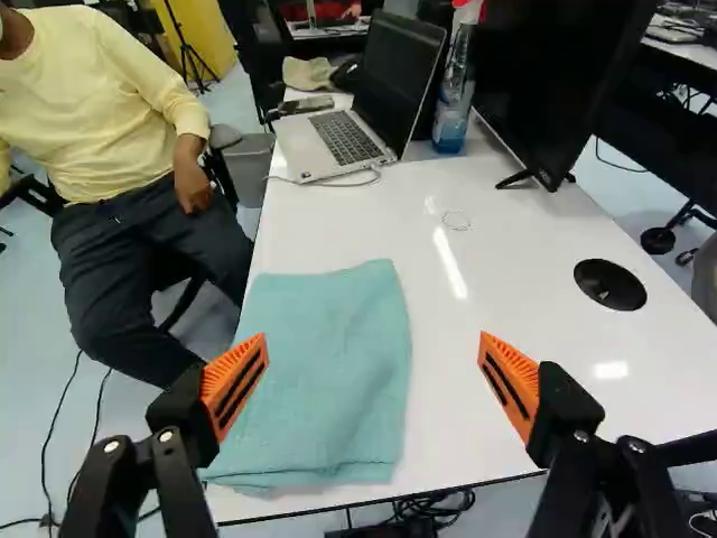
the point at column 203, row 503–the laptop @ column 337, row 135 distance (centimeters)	70.1
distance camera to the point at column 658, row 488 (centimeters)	8.3
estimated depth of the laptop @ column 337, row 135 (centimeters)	64.2
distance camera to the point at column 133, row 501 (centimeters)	10.0
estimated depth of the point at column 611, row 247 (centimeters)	40.5
